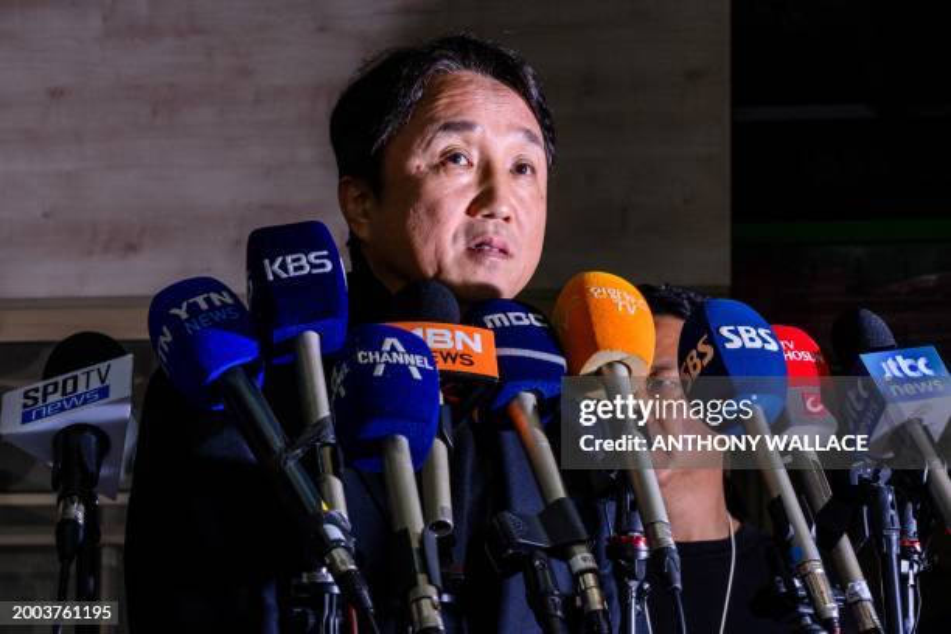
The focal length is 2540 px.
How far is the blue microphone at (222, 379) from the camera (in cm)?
157.3
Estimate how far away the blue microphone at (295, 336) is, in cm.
159.9
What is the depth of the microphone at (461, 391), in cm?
161.5
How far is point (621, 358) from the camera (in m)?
1.660
